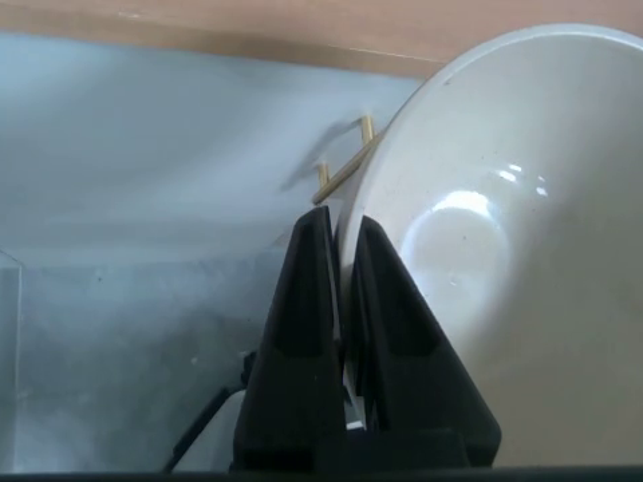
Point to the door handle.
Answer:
[346,174]

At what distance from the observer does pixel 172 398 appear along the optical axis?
841mm

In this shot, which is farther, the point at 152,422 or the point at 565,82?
the point at 152,422

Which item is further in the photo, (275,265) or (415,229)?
(275,265)

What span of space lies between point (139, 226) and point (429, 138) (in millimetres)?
438

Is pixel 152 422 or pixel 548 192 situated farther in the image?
pixel 152 422

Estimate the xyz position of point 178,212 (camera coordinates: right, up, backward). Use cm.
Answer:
(-15.3, 3.1, -46.1)

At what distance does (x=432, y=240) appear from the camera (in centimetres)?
16.2

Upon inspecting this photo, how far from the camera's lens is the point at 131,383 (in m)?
0.82

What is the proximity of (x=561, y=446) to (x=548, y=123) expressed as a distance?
10.7cm

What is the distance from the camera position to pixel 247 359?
0.90m

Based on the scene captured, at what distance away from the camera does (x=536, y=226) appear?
167mm

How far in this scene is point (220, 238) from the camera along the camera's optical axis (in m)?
0.64

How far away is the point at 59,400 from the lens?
772mm

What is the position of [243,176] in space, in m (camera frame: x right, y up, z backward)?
(-0.069, 0.057, -0.379)

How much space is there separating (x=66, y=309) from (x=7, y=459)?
0.27 meters

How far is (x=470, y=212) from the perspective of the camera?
16.4cm
